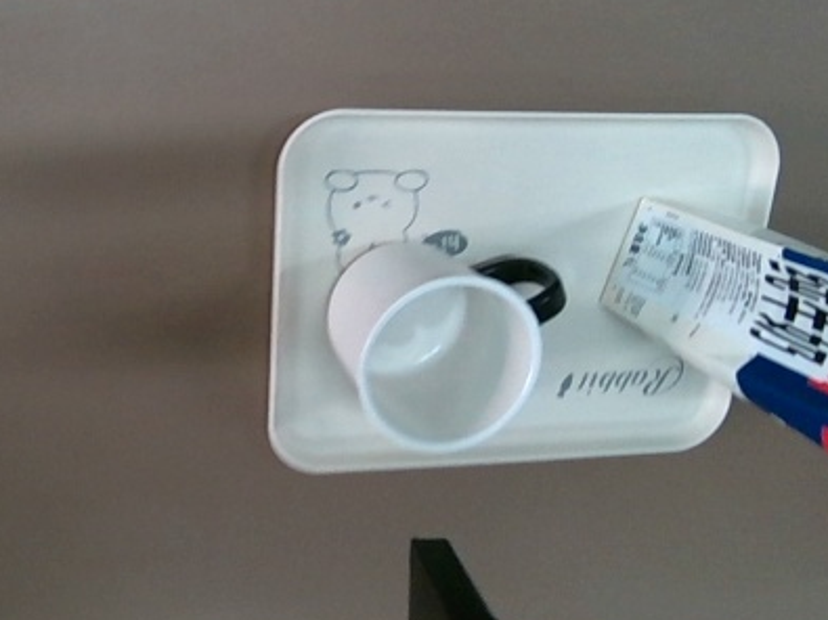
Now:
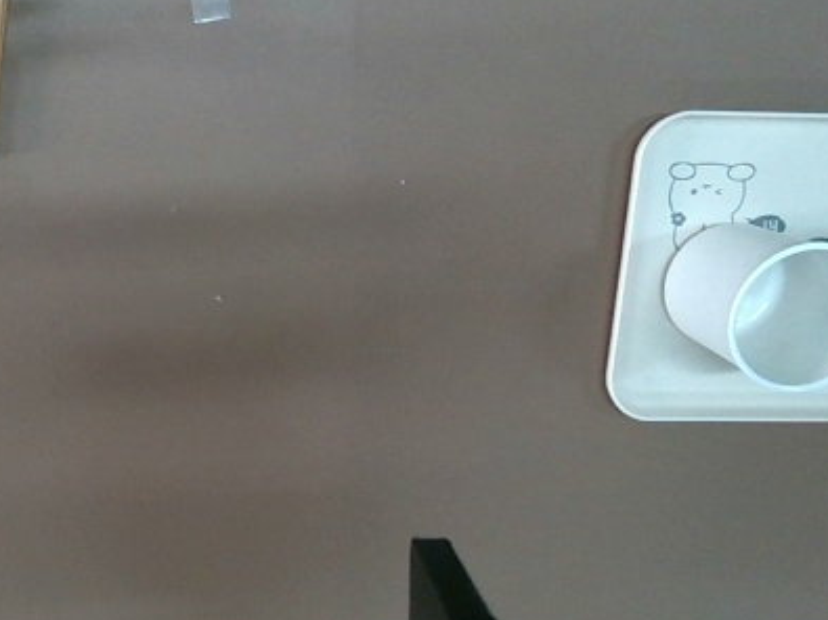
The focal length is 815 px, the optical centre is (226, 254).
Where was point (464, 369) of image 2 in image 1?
[97, 419]
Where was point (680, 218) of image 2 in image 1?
[343, 237]
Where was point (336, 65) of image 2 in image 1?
out of view
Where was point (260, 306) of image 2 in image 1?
out of view
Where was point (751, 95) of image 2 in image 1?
[417, 89]
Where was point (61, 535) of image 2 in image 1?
out of view
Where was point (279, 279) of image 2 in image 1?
out of view
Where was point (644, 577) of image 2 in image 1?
out of view
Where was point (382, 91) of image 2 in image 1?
out of view
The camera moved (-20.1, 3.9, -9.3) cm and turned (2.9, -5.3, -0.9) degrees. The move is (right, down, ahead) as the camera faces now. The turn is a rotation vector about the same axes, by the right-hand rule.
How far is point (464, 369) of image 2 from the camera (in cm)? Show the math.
Match in image 1: (97, 419)
Lens distortion: small
With the camera's turn undone = (97, 419) rotated by (-2.9, 5.3, 0.9) degrees = (169, 459)
Disparity in x = 169 - 464 = -295 px
Pixels from centre = 169 - 226 = -57 px
Depth = (focal length × move right - pixels from centre × move ahead) / disparity = (815 × (-20.1) - (-57) × (-9.3)) / (-295) = (-16381.5 - 530.1) / (-295) = -16911.6 / (-295) = 57.3 cm
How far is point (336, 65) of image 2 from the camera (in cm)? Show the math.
Match in image 1: out of view, so can't triangulate
Depth by eye ≈ 52.3 cm
